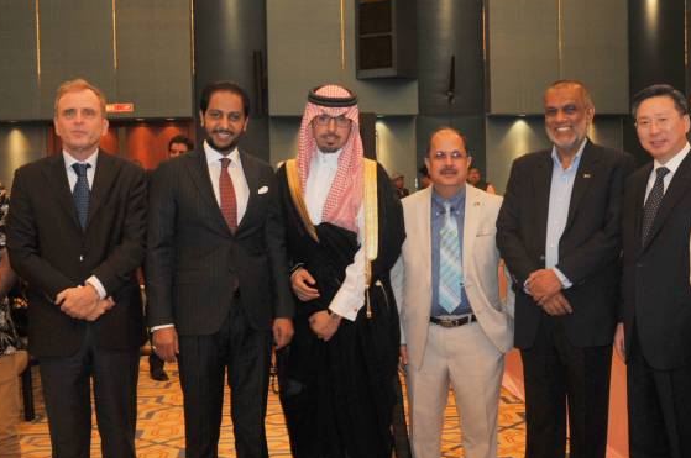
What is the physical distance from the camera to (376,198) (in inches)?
137

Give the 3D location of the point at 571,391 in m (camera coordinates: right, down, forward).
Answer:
(0.87, 0.63, 3.34)

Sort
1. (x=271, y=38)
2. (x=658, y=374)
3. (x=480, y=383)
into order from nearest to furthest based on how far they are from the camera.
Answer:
1. (x=658, y=374)
2. (x=480, y=383)
3. (x=271, y=38)

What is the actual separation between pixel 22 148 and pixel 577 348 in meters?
10.5

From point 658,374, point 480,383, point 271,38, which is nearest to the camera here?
point 658,374

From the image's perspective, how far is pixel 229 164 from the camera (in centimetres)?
340

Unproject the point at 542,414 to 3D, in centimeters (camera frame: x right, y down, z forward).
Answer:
(77, 73, 340)

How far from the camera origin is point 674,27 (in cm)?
1278

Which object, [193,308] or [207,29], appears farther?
[207,29]

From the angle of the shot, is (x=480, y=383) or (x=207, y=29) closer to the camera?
(x=480, y=383)

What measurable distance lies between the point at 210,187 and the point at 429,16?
9.66 meters

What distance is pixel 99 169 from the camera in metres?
3.35

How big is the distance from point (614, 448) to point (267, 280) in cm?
222

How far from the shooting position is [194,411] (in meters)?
3.36

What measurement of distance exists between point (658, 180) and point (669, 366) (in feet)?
2.15

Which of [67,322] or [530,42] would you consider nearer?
[67,322]

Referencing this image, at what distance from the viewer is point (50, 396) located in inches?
129

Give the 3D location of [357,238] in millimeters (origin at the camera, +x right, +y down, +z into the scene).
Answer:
(51, 39, 3449)

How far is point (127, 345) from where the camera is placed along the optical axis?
3335mm

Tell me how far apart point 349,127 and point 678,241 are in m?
1.31

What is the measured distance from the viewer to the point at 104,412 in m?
3.32

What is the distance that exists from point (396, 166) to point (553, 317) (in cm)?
895

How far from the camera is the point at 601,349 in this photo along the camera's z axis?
330 cm
